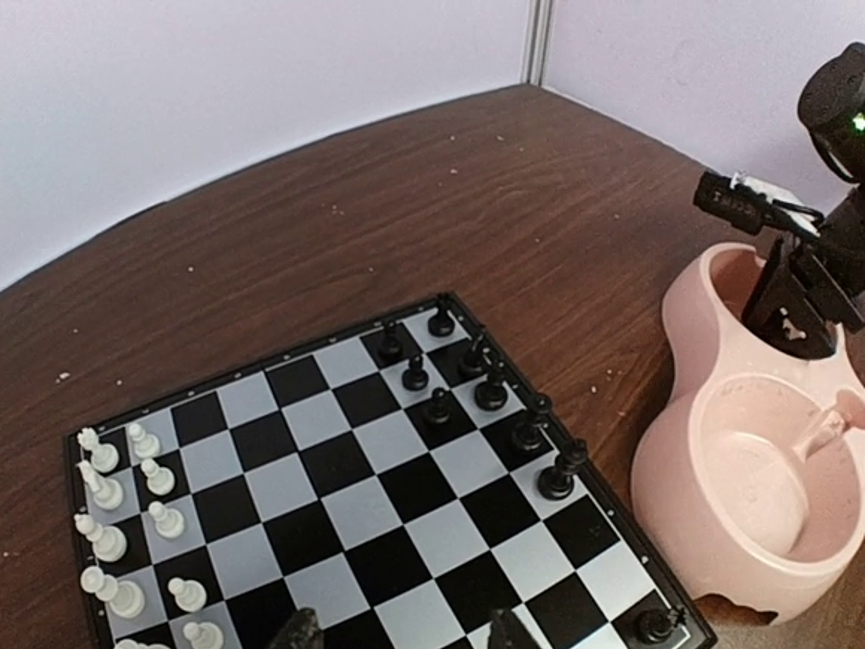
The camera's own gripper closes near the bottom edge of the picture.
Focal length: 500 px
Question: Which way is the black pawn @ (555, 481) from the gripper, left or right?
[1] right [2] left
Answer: 1

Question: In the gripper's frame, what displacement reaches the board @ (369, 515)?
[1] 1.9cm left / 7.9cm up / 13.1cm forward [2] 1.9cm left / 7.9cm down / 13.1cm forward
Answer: 2

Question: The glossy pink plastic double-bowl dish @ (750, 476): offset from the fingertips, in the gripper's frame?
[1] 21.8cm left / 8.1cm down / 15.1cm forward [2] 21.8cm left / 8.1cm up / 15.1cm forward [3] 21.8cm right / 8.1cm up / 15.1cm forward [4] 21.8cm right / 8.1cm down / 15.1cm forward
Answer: 4

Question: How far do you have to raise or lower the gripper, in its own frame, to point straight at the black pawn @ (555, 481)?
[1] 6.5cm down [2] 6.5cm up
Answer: 1

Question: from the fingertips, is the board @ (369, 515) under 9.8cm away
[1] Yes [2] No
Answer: 2

